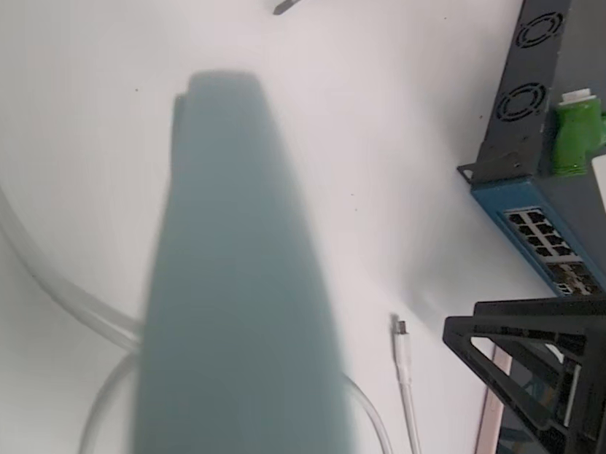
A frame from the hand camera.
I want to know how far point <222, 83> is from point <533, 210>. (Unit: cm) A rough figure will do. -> 26 centimeters
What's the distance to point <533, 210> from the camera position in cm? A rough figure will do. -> 39 centimeters
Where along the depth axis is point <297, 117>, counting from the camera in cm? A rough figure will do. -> 29 centimeters
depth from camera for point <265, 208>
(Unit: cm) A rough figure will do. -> 26 centimeters
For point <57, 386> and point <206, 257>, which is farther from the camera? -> point <206, 257>
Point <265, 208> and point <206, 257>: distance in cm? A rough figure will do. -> 5 centimeters
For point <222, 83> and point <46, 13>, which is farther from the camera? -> point <222, 83>
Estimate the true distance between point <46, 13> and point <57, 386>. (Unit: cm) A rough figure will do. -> 15 centimeters
